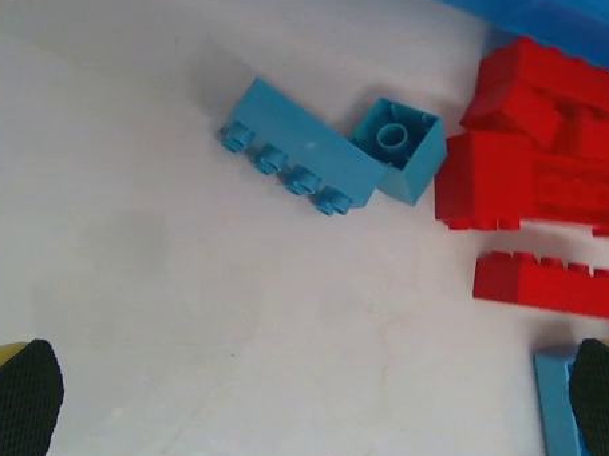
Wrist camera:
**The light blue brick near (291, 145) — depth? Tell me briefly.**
Looking through the camera, the light blue brick near (291, 145) is about 201 mm away.

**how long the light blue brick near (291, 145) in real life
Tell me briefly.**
At its longest, the light blue brick near (291, 145) measures roughly 63 mm.

